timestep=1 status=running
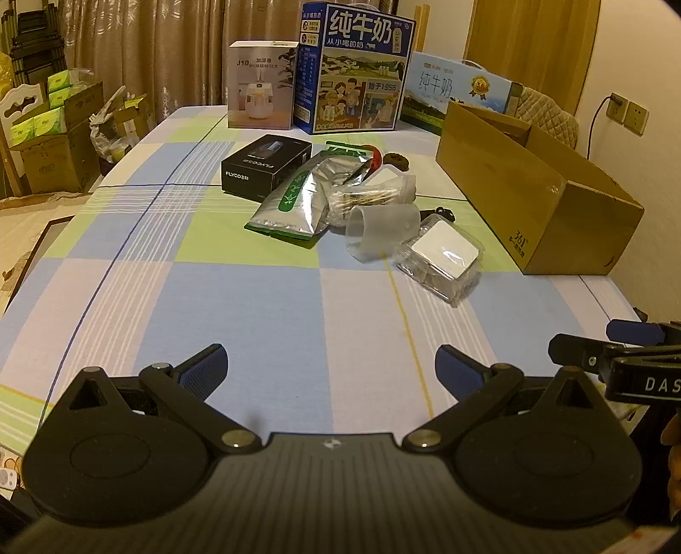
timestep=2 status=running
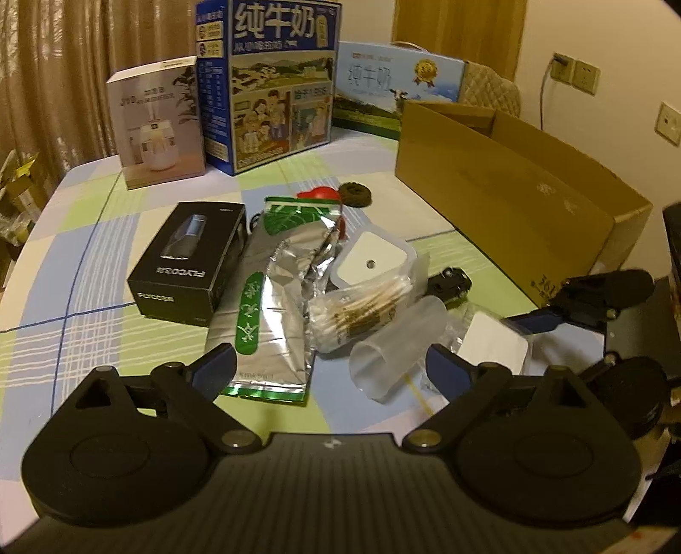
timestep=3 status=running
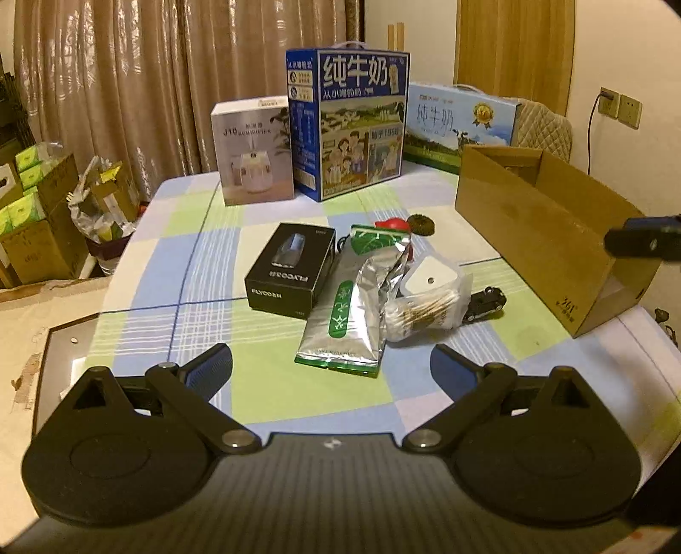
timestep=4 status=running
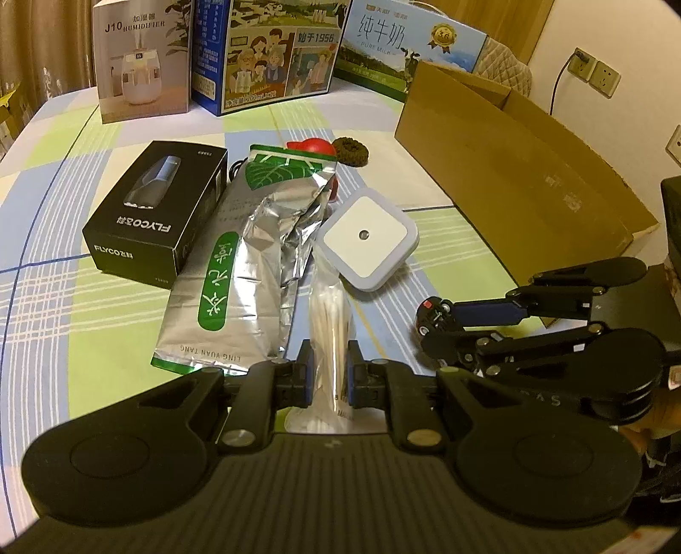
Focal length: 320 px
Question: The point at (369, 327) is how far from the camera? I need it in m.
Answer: I'd say 0.224 m.

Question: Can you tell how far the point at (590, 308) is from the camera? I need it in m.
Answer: It's 0.126 m away.

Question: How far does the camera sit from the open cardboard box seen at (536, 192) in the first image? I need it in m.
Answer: I'd estimate 0.301 m.

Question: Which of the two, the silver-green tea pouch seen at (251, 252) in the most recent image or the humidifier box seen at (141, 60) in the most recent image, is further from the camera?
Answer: Probably the humidifier box.

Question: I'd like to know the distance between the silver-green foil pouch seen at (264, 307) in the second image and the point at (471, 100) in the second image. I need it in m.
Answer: I'd say 0.823 m.

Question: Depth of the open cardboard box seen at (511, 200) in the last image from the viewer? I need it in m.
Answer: About 0.272 m.

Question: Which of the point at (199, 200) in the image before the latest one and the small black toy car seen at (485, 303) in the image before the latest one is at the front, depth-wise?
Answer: The small black toy car seen at (485, 303) in the image before the latest one is closest.

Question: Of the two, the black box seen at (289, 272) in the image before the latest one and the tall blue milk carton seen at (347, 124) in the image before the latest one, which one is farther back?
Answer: Looks like the tall blue milk carton.

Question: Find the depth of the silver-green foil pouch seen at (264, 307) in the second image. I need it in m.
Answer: It's 0.221 m away.

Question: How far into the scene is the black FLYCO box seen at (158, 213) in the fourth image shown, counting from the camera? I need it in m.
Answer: Its depth is about 0.194 m.

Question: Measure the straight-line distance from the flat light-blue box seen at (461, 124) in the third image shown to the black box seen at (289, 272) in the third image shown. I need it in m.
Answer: My estimate is 0.537 m.

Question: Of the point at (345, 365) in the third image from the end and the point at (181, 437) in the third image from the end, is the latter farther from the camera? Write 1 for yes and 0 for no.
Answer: 0

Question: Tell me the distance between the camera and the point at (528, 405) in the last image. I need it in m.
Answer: Approximately 0.063 m.

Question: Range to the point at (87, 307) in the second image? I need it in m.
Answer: I'd estimate 0.246 m.

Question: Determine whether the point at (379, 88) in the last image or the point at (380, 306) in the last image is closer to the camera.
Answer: The point at (380, 306) in the last image, by the look of it.

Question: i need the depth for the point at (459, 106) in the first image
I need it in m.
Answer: Close to 0.494 m.

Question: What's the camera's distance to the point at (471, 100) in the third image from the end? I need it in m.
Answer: Its depth is about 0.723 m.

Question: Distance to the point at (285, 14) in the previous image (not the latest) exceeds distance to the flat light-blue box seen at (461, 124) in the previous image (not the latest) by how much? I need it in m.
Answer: I'd say 0.475 m.

